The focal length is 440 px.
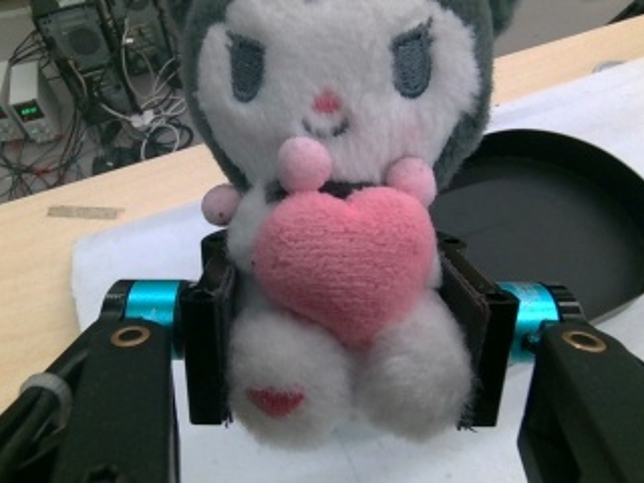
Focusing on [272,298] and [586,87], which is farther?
[586,87]

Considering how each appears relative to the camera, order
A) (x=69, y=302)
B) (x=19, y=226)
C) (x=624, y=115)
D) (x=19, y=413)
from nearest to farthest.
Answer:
(x=19, y=413) < (x=69, y=302) < (x=19, y=226) < (x=624, y=115)

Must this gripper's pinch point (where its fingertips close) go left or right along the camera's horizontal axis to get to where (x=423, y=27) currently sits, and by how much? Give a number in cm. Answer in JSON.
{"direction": "right", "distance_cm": 1.8}

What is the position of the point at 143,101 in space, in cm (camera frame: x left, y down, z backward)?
(57.7, -45.3, -136.3)

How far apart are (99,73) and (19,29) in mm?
818

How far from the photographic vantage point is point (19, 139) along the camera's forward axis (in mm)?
1266

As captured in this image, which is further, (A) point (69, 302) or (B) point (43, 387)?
(A) point (69, 302)

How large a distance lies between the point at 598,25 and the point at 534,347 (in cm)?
205.9

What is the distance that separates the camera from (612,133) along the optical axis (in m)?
0.398

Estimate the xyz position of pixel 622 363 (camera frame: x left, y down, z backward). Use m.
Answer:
(-0.044, 0.018, -0.068)

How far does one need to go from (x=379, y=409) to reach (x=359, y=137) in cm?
5.1

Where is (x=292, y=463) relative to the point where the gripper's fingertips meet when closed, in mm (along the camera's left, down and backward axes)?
(17, 115, -124)

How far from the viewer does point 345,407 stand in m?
0.078

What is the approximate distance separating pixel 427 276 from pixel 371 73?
0.041 meters

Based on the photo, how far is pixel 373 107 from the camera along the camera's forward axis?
8.6 cm

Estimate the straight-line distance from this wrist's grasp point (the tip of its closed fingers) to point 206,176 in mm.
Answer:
296

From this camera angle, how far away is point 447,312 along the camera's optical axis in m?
0.087

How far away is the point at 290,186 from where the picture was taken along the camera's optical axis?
8.5 centimetres

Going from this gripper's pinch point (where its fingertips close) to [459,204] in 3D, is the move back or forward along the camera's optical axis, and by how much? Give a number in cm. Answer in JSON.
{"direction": "forward", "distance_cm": 23.2}

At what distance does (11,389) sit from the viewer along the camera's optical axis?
26.6 centimetres

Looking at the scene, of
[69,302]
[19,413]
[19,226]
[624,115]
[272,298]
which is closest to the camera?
[19,413]

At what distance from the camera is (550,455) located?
0.234 feet

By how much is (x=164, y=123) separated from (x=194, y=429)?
1239 millimetres

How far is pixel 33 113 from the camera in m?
1.202

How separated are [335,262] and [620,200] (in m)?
0.344

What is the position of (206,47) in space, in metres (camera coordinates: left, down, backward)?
(0.023, -0.039, -0.085)

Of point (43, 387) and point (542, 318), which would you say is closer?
point (43, 387)
